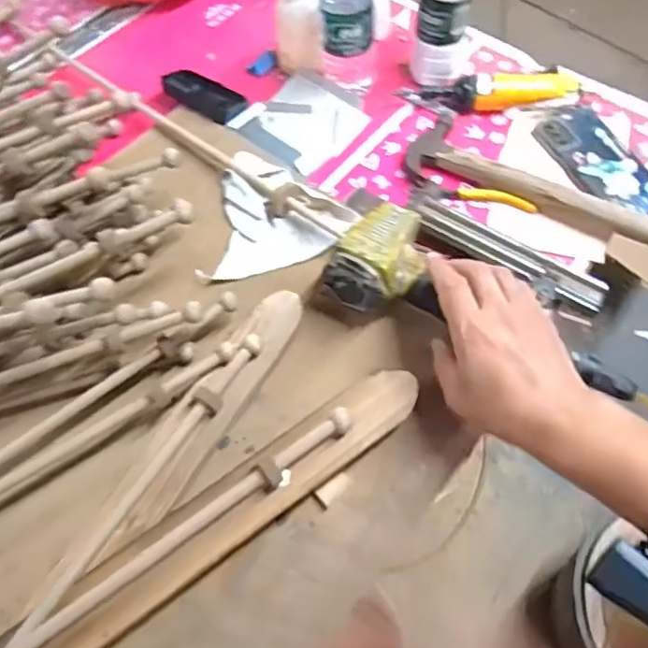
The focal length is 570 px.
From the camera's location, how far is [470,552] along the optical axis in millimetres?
1018

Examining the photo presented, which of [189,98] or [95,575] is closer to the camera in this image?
[95,575]

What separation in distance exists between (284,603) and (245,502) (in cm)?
8.2

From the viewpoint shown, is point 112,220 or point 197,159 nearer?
point 112,220

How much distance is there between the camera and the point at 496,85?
0.635m

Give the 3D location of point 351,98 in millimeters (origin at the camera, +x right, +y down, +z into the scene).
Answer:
(33, -270, 678)

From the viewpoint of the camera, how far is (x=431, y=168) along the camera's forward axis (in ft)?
2.100

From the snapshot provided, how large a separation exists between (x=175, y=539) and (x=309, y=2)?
22.81 inches

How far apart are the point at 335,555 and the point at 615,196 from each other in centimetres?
45.0

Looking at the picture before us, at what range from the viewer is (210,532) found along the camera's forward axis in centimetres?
42.6

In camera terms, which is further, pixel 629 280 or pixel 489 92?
pixel 629 280

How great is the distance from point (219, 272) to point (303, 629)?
33.1cm

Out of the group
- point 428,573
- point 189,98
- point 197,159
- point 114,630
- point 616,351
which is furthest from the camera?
point 616,351

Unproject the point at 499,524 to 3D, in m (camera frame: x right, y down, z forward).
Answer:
(0.314, 0.356, 1.021)

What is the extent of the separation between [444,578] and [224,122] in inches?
32.06

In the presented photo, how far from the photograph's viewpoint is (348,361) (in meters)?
0.535

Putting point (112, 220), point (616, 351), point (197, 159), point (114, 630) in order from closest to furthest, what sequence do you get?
point (114, 630)
point (112, 220)
point (197, 159)
point (616, 351)

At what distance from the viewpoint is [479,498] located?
3.437 ft

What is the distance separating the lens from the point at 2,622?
43.4cm

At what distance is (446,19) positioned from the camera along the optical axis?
61.2 cm

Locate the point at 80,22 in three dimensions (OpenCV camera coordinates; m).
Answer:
(-0.326, -0.405, 0.772)

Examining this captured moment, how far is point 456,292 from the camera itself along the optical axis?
42.9 centimetres

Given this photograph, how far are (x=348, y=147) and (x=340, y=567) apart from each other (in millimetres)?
449
